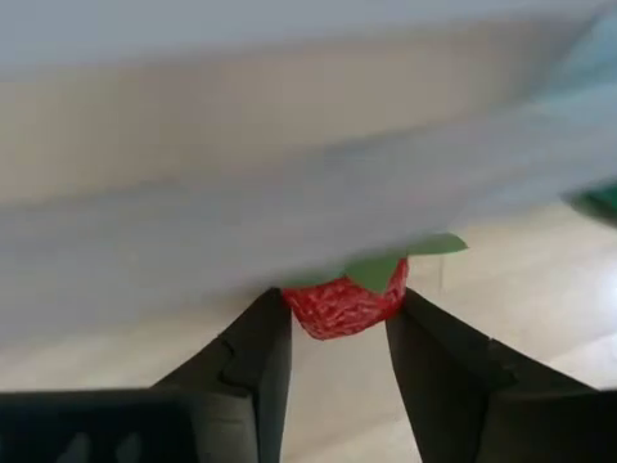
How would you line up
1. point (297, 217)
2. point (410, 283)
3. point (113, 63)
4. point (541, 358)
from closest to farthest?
point (113, 63), point (297, 217), point (410, 283), point (541, 358)

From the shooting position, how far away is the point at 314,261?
0.109 m

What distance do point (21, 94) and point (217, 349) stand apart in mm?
59

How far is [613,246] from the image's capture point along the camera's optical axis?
0.164 metres

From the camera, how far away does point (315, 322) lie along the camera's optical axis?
0.292 ft

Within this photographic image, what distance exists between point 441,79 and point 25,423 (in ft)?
0.367

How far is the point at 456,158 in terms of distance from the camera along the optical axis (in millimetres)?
119

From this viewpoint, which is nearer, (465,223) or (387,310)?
(387,310)

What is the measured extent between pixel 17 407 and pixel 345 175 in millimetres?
85

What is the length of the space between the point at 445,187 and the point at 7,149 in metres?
0.105

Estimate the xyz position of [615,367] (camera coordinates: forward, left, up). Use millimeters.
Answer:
(194, -144, -64)

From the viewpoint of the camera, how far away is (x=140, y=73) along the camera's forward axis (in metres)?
0.083

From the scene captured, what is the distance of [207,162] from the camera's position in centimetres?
9.3

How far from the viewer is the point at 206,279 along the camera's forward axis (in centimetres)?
10.1

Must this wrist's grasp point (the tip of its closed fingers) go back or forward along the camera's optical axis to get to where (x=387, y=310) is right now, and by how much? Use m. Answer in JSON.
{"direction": "back", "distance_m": 0.018}

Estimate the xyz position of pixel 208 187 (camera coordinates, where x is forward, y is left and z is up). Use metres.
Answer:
(0.095, 0.023, 0.010)

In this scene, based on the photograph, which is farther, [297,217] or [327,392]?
[327,392]

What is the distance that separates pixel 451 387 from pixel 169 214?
6.7 centimetres

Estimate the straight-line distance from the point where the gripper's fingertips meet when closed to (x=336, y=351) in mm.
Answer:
21

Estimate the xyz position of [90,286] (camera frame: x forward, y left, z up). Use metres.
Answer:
(0.091, 0.048, -0.012)

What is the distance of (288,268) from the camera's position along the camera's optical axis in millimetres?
108

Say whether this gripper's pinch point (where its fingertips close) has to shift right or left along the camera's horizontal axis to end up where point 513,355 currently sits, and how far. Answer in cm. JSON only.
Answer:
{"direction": "right", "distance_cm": 2.4}

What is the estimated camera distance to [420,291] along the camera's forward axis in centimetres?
13.0

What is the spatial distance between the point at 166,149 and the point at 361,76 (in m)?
0.050

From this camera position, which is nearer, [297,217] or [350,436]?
[297,217]

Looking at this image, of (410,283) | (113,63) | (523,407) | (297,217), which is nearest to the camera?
(523,407)

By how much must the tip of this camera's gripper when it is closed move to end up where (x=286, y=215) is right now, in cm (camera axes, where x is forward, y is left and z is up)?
(-0.7, 1.5, 2.4)
